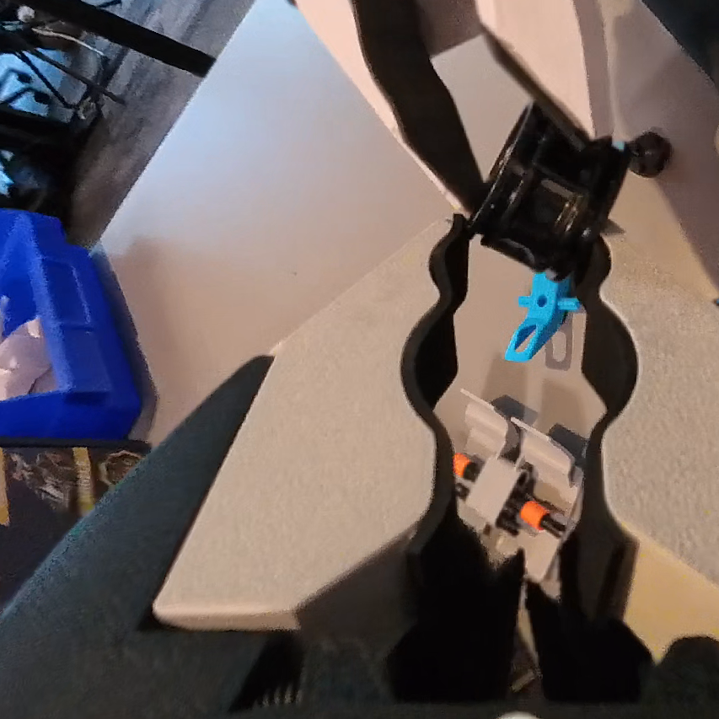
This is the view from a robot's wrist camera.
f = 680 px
which one closer to camera, the spot at x=100, y=272 or the spot at x=55, y=122? Answer: the spot at x=100, y=272
how far away is the spot at x=163, y=90 from the spot at x=212, y=465
Measure in cm. Answer: 274.3 centimeters
What's the range from the camera to the spot at x=99, y=455? Measure in cm. Answer: 47.3 centimeters
Estimate depth: the spot at x=163, y=90. Measure in cm. Answer: 256.3 centimeters
Camera-to-spot at x=558, y=1 range? Measure in cm. Answer: 10.1 centimeters
